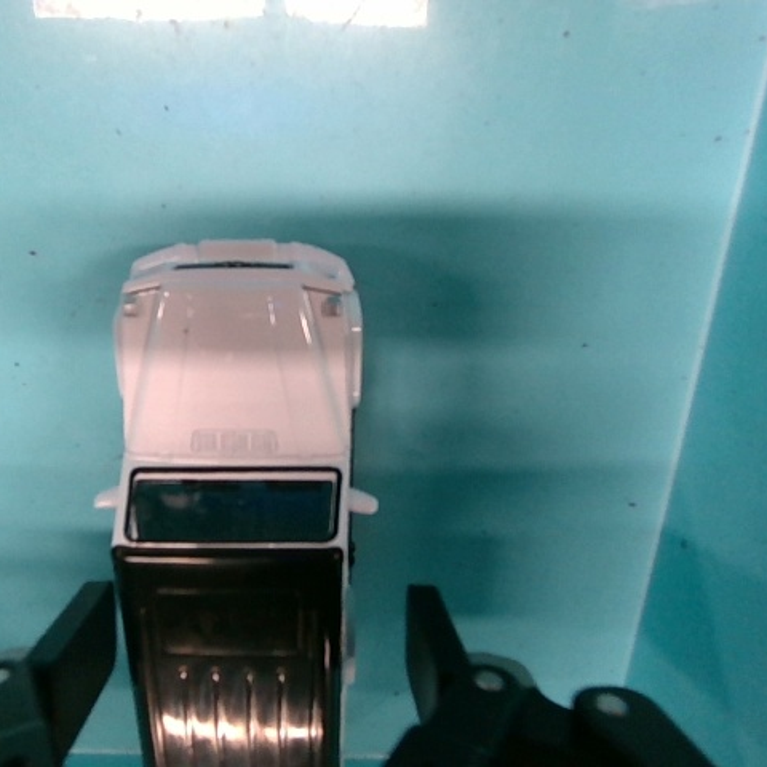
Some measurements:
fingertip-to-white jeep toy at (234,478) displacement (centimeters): left: 0.3; up: 4.7; back: 3.9
